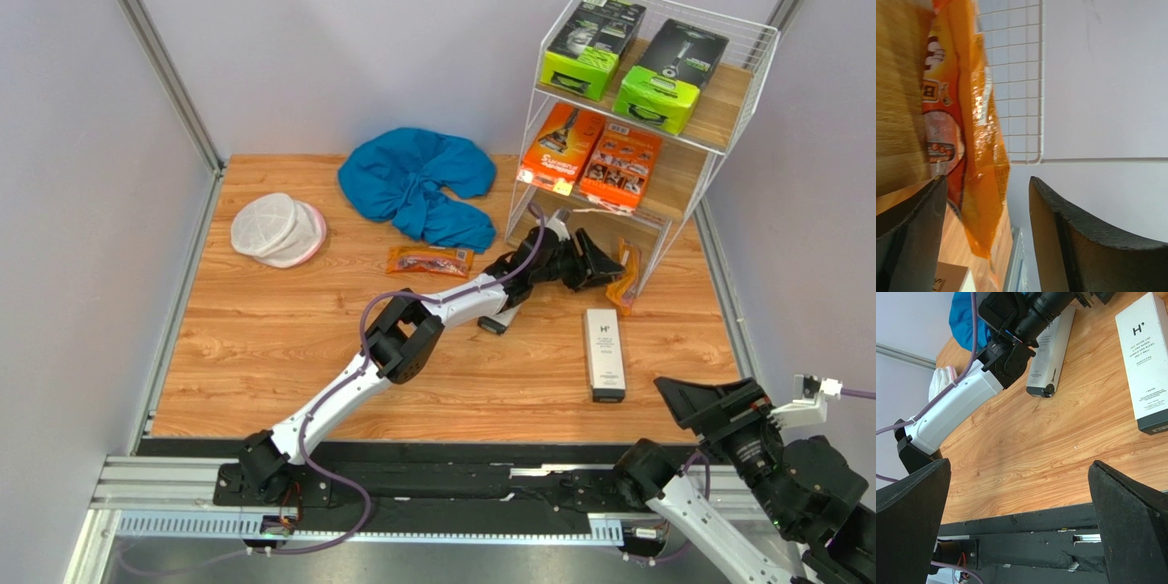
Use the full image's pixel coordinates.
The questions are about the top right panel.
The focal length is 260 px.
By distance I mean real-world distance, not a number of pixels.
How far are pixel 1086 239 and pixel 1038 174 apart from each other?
413 mm

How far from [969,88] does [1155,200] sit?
0.44 m

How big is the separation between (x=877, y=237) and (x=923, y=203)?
3.6 cm

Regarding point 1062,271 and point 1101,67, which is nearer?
point 1062,271

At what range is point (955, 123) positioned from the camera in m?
0.15

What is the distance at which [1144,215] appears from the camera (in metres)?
0.49

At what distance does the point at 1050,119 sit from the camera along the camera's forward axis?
16.73 inches

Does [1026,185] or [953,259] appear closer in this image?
[953,259]

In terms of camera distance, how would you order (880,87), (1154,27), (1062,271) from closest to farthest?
(1062,271) < (880,87) < (1154,27)

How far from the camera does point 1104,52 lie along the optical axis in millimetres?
375

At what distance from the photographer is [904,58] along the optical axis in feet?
0.44

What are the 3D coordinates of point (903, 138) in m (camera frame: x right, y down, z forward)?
(-0.063, -0.004, 0.133)

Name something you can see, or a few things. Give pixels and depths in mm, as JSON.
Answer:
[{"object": "orange-trimmed bag", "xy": [970, 139], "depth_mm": 148}]

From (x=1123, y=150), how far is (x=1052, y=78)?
0.16 m

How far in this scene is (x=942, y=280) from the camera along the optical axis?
16.6cm

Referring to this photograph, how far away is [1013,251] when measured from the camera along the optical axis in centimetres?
52.1

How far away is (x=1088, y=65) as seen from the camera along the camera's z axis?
38.4 cm

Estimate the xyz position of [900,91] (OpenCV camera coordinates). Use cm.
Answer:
(-6.3, -2.9, 13.1)
